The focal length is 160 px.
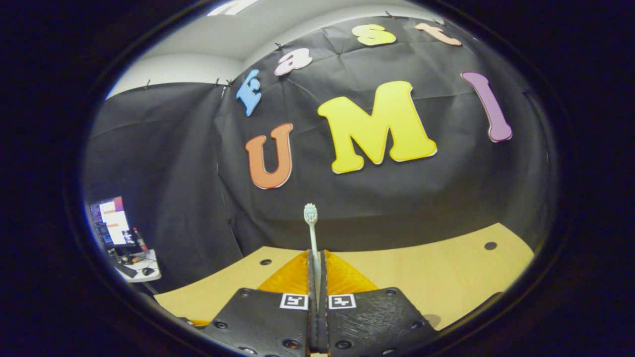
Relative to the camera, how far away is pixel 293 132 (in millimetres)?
552

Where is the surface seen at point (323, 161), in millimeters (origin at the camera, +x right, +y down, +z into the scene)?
(16, -77, 519)

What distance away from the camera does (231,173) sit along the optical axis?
2.170ft

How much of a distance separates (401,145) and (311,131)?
0.996 ft

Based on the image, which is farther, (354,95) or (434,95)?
(354,95)

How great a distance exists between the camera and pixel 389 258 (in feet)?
1.448

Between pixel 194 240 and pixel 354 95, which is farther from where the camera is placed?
pixel 194 240

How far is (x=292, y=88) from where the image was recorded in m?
0.562

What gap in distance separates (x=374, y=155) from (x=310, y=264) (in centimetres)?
41.7

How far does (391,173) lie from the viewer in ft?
1.429

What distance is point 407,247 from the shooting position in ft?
1.495

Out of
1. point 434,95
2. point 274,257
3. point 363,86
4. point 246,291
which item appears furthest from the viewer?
point 274,257

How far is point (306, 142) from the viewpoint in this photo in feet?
1.761

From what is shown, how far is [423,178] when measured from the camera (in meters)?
0.387

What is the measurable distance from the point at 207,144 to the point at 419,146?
92.3 centimetres

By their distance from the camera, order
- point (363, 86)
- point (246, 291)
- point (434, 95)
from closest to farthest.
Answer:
point (246, 291) < point (434, 95) < point (363, 86)

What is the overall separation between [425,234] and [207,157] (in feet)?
3.299

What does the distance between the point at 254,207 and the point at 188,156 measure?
20.08 inches

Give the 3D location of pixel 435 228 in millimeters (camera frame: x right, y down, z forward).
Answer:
(380, 169, 391)

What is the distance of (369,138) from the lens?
0.453 m

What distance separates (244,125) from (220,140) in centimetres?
16.4

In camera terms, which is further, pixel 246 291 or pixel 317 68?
pixel 317 68

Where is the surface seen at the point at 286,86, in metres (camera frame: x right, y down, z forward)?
(-0.144, -0.486, 0.572)
